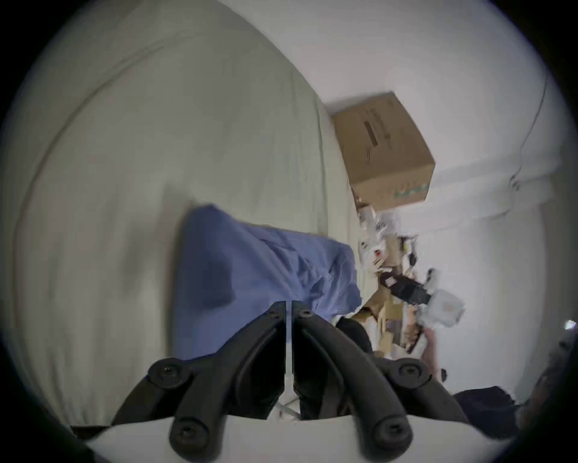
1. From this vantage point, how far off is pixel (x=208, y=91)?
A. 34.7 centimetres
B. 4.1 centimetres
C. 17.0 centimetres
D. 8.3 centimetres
C
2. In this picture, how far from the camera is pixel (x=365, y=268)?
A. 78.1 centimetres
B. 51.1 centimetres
A
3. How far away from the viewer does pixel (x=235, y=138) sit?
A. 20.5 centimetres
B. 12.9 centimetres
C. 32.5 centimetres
A
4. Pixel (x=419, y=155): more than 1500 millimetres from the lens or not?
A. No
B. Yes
A
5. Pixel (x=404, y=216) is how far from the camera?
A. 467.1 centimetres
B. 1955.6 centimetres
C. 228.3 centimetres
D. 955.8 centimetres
C
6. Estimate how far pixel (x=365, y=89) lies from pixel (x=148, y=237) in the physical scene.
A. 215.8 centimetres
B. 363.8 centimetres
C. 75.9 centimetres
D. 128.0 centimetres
D
